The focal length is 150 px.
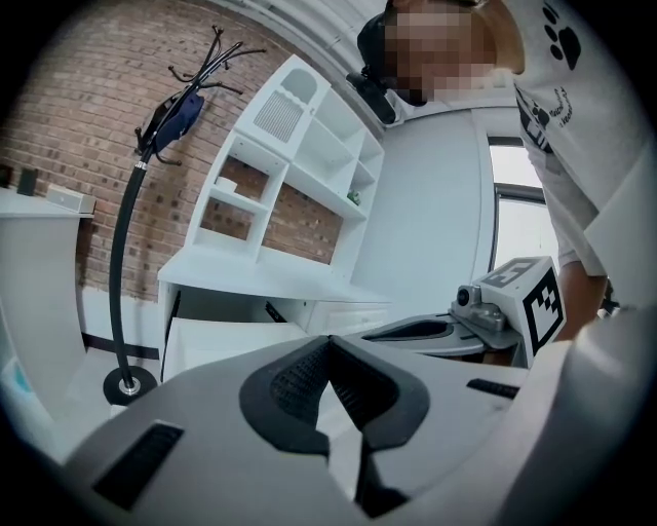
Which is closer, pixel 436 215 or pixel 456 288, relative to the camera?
pixel 456 288

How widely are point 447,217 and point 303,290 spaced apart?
1.26m

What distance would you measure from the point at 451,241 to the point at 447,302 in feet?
1.51

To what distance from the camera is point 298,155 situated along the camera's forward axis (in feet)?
3.09

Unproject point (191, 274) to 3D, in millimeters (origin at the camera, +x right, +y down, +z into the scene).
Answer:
(-281, 30, 261)

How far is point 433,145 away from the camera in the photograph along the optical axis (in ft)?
3.93

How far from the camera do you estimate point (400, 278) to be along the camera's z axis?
4.046 ft

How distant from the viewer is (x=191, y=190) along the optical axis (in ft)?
2.12

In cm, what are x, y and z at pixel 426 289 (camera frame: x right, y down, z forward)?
(76.1, 22.2, 107.6)

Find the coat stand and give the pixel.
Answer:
(117, 256)

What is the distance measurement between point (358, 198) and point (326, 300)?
100.3 cm

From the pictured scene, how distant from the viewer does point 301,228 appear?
1173 millimetres

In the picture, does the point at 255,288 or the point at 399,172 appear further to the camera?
the point at 399,172

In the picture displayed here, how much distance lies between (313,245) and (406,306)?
2.980 ft

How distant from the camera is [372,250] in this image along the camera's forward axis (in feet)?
4.84

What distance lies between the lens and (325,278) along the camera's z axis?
0.99 m

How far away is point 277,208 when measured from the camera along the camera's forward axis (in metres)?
1.01

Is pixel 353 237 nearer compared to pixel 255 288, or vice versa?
pixel 255 288
